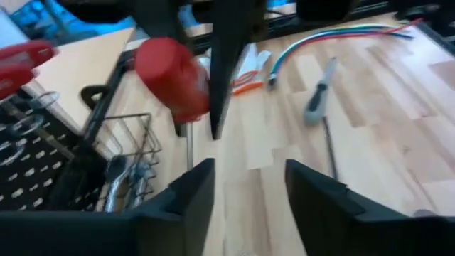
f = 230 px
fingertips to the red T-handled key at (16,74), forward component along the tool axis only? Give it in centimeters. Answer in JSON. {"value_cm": 11.5}
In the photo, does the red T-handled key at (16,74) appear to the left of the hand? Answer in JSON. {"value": true}
